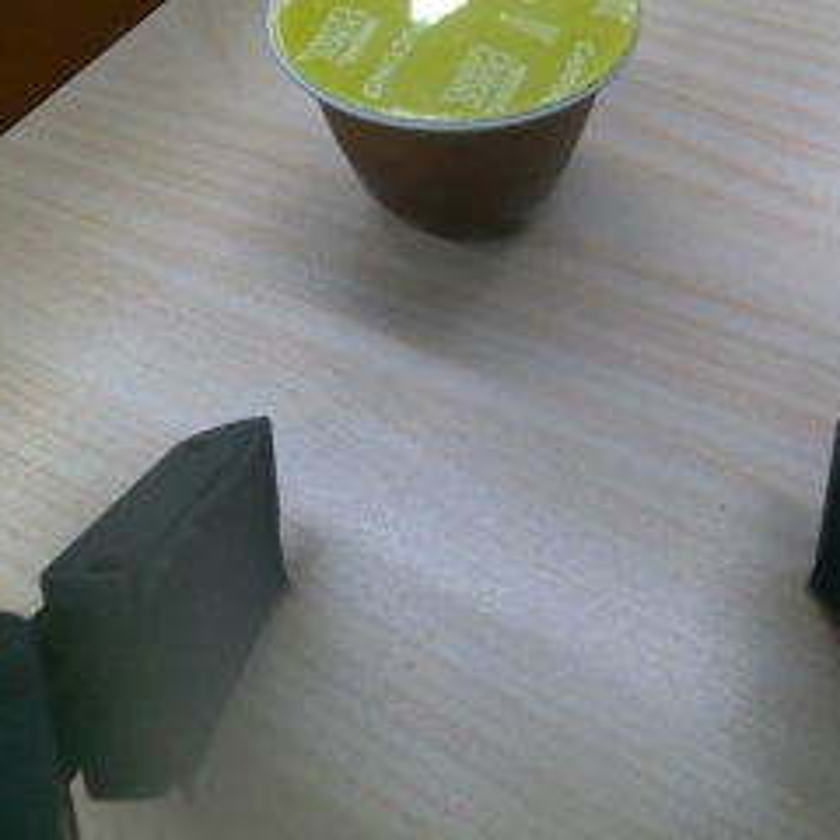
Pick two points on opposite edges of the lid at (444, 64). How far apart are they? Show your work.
True span ≈ 4.5 cm
Endpoints: (285, 64), (621, 64)
Apparent span = 621 - 285 = 336 px
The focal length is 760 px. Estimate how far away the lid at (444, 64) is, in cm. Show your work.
Depth = focal length * true span / apparent span = 760 * 4.5 / 336 = 10.2 cm
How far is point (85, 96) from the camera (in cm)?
15.4
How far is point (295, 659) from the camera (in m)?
0.100
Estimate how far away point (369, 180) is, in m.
0.120
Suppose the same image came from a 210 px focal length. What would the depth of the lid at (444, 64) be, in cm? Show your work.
Depth = focal length * true span / apparent span = 210 * 4.5 / 336 = 2.8 cm
